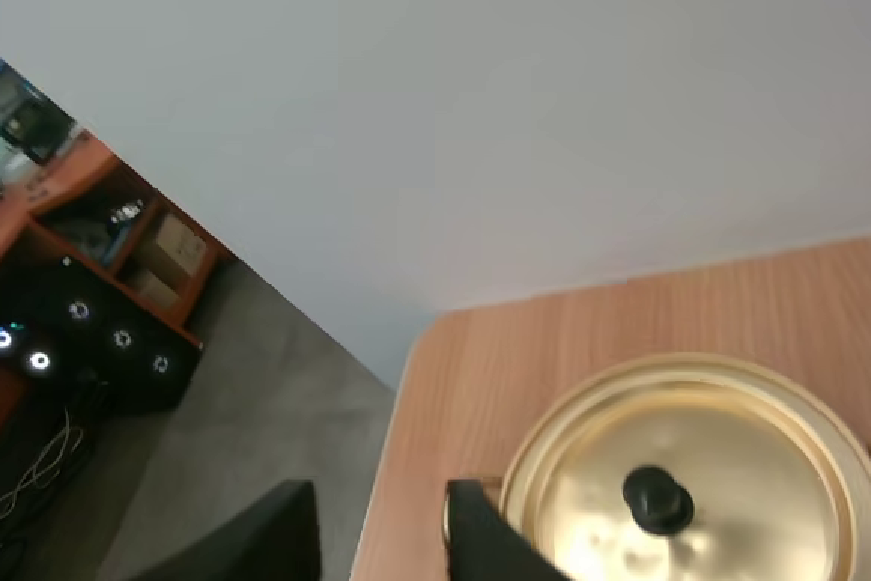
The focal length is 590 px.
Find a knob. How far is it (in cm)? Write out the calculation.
Location: (658, 498)
Edges: (628, 474), (684, 529)
Size in pixels = √((684 - 628)² + (529 - 474)²) = 78 px
Real size ≈ 3.3 cm
Distance from the camera = focal length × real size / size in pixels = 590 × 3.3 / 78 = 25.0 cm
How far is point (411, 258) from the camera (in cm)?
47.6
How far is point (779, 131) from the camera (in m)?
0.33
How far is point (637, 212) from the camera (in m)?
0.40
